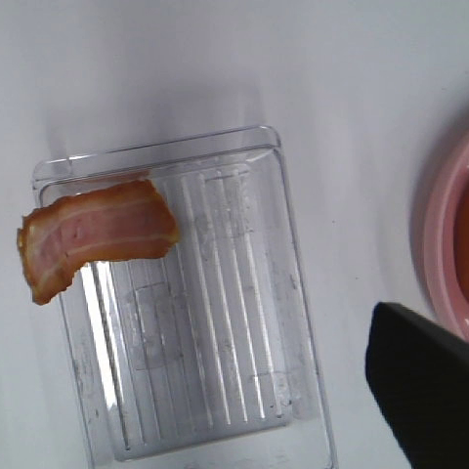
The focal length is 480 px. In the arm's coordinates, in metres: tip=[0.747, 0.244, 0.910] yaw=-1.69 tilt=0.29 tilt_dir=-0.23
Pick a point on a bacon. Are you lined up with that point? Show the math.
Bacon: pixel (122, 222)
Where the gripper would land: (158, 242)
Gap right in the image ≈ -0.022 m
Gap up in the image ≈ 0.013 m
Image right, in the arm's axes = (cos(yaw), sin(yaw)) = (cos(-1.69), sin(-1.69)) = (-0.119, -0.993)
Image up, in the arm's axes = (-sin(yaw), cos(yaw)) = (0.993, -0.119)
Move = gap right × image right + gap up × image up = -0.022 × (-0.119, -0.993) + 0.013 × (0.993, -0.119) = (0.016, 0.020) m
New position = tip + move = (0.747, 0.244) + (0.016, 0.020) = (0.763, 0.264) m
Length of the move = √(0.016² + 0.020²) = 0.026 m
Lined up (within 0.02 m)? 0.026 ≥ 0.02, so no
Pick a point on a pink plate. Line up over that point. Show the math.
Pink plate: pixel (456, 317)
Where the gripper would land: (158, 242)
Gap right in the image ≈ 0.187 m
Gap up in the image ≈ -0.044 m
Image right, in the arm's axes = (cos(yaw), sin(yaw)) = (cos(-1.69), sin(-1.69)) = (-0.119, -0.993)
Image up, in the arm's axes = (-sin(yaw), cos(yaw)) = (0.993, -0.119)
Move = gap right × image right + gap up × image up = 0.187 × (-0.119, -0.993) + (-0.044) × (0.993, -0.119) = (-0.066, -0.180) m
New position = tip + move = (0.747, 0.244) + (-0.066, -0.180) = (0.681, 0.064) m
Length of the move = √((-0.066)² + (-0.180)²) = 0.192 m
Already lined up (within 0.02 m)? 0.192 ≥ 0.02, so no
